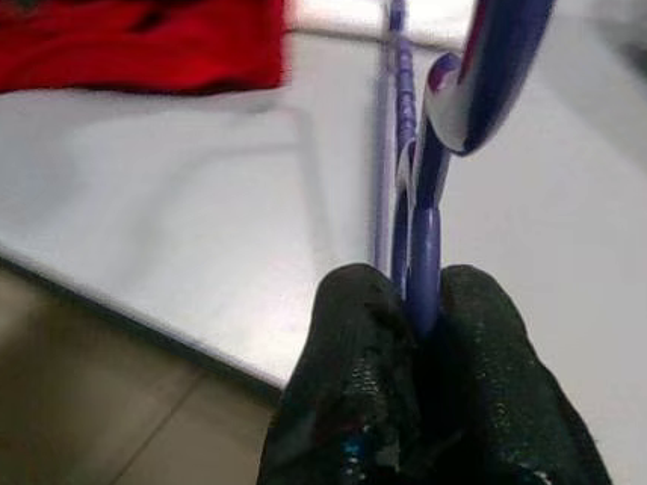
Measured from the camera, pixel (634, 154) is 9 in away.
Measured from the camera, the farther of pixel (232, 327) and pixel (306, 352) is pixel (232, 327).
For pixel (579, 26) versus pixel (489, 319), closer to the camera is pixel (489, 319).
